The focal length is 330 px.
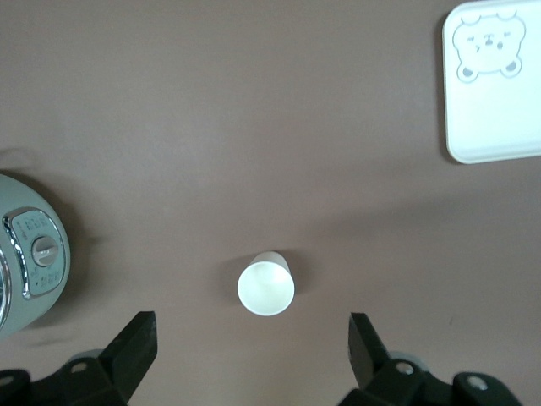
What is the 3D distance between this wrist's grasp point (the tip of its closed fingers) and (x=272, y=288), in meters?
0.285

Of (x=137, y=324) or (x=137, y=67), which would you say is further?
(x=137, y=67)

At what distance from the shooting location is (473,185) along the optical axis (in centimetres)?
50.0

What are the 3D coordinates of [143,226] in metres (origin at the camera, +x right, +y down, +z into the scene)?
(-0.205, 0.031, 0.516)

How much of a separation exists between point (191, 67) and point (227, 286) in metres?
0.341

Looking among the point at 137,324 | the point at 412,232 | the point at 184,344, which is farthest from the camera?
the point at 184,344

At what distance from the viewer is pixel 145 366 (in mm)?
139

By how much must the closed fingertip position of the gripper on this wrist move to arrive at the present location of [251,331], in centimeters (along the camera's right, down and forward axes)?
(-2.6, 14.4, 37.8)

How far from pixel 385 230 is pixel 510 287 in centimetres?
22.8

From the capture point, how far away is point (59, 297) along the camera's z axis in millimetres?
537

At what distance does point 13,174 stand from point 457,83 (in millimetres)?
689

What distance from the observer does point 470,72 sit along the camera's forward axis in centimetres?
47.3

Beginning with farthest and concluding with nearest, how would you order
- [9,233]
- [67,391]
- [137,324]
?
1. [9,233]
2. [137,324]
3. [67,391]

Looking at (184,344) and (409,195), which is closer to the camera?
(409,195)

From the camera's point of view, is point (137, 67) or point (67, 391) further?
point (137, 67)

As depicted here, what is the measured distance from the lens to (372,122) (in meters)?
0.488

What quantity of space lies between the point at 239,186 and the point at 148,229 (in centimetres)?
16.1

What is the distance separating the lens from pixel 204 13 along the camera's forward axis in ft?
1.532

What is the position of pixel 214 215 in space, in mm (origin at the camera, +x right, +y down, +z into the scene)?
(-92, 13, 512)

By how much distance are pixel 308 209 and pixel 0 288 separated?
40.8cm

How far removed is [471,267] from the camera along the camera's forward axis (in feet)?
1.707

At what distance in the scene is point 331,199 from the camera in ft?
1.661

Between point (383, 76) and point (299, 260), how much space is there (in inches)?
11.95

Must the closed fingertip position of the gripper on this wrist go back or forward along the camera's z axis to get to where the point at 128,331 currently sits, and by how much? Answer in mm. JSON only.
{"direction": "back", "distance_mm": 34}

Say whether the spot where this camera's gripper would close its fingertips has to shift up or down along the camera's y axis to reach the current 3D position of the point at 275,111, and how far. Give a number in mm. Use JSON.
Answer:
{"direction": "up", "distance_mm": 204}

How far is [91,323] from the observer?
54.3cm

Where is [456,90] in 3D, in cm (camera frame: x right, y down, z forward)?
(26.8, -17.1, 47.7)
